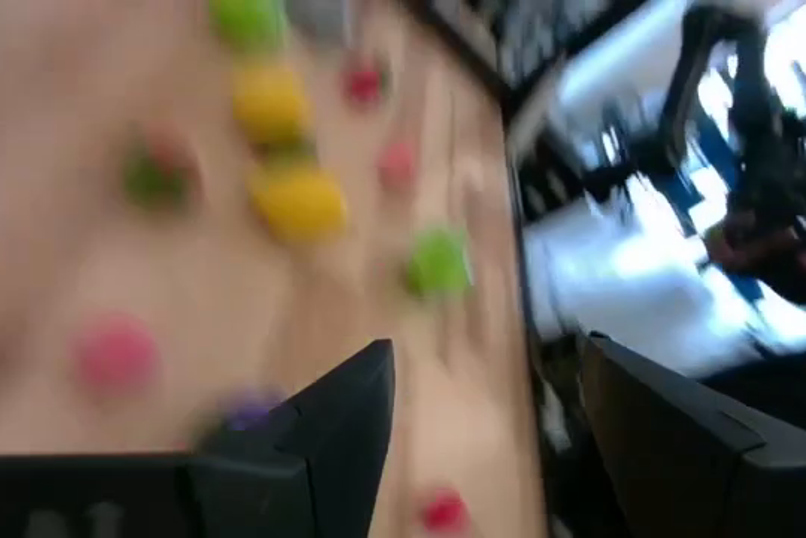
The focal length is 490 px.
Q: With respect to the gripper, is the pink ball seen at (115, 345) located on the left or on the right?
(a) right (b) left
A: b
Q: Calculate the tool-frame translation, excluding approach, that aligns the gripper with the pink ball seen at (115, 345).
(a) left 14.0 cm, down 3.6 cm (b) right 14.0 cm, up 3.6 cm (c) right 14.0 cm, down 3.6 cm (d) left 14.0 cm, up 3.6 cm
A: a
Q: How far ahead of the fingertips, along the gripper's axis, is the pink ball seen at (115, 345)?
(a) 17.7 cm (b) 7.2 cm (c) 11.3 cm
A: b
